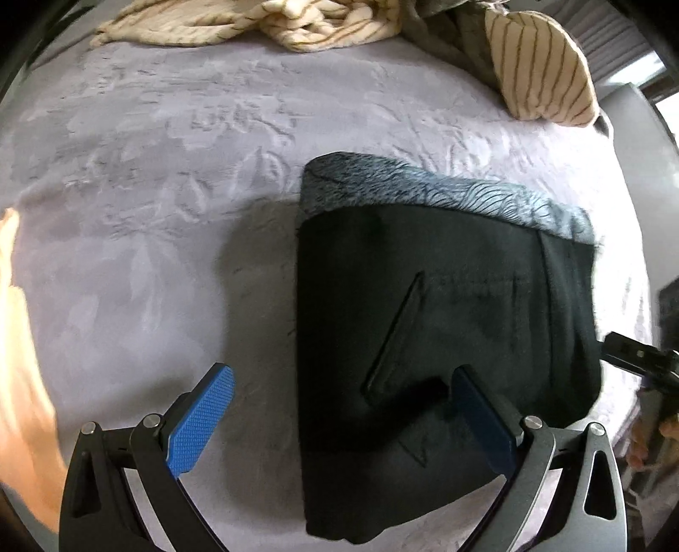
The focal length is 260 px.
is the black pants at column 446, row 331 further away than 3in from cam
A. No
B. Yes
B.
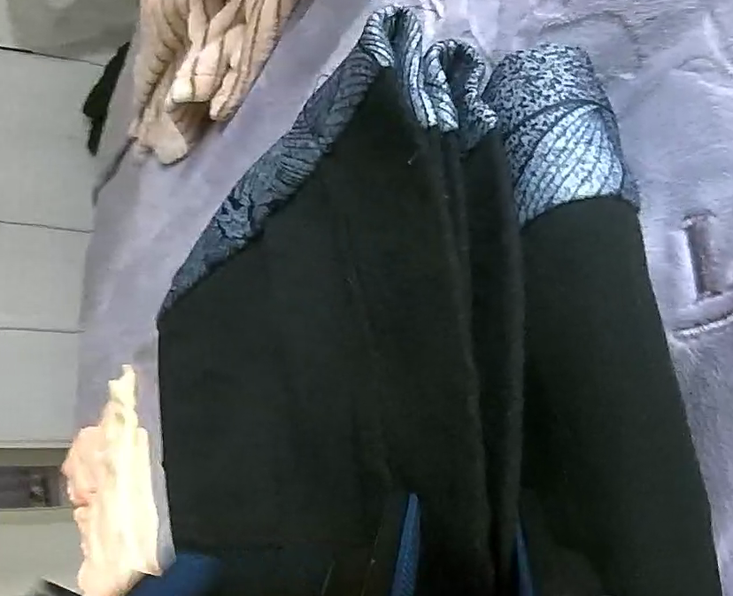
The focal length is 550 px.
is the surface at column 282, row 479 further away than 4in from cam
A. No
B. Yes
B.
